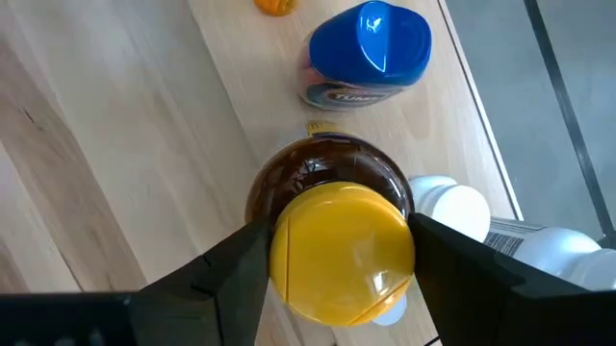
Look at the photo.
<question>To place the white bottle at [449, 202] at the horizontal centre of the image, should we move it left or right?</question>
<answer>left</answer>
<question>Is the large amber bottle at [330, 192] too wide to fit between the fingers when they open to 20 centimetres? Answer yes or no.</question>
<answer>no</answer>
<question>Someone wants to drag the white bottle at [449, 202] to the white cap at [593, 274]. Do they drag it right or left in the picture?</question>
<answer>right</answer>
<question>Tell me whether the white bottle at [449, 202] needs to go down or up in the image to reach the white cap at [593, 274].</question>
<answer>down</answer>
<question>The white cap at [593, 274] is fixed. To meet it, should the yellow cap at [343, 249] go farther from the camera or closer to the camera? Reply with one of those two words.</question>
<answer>farther</answer>
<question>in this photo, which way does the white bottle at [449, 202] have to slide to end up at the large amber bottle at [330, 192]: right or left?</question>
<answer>left</answer>
